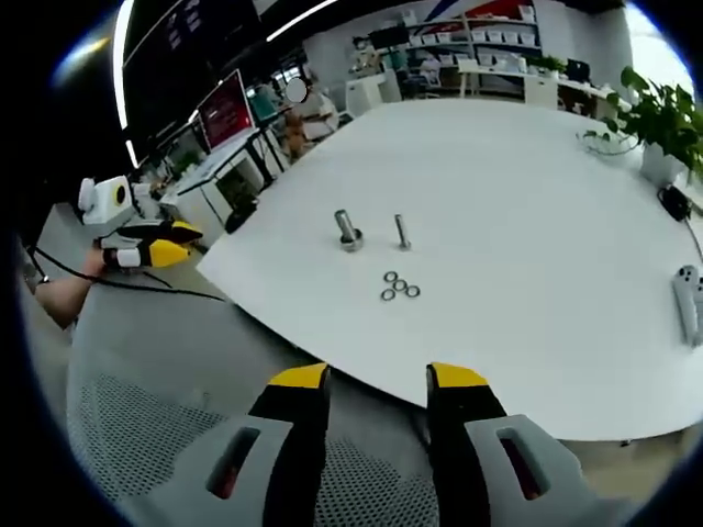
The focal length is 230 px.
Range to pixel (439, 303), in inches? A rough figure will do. 10 inches
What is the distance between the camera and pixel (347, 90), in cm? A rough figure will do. 274 centimetres
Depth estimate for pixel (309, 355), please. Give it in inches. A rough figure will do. 11 inches
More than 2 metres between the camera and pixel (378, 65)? yep
